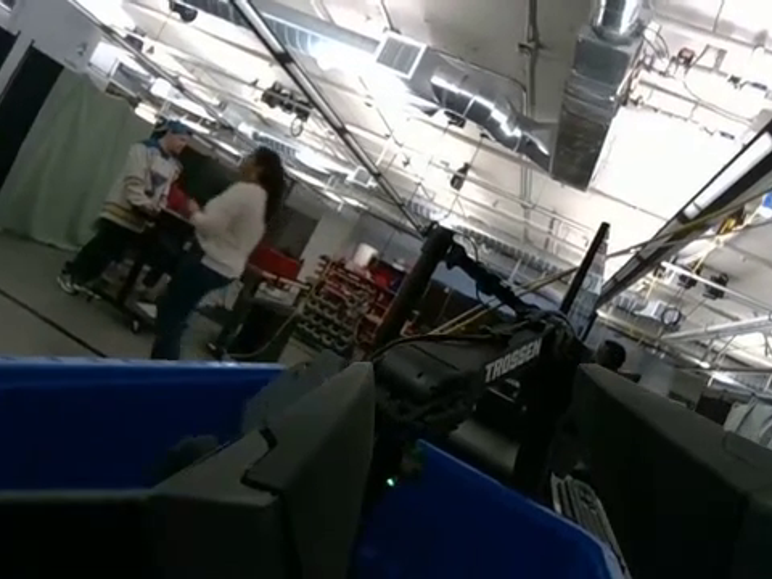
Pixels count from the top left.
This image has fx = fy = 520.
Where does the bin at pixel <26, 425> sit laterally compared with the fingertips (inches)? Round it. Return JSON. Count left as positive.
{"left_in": 11}

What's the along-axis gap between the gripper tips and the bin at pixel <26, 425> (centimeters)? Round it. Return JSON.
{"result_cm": 18}

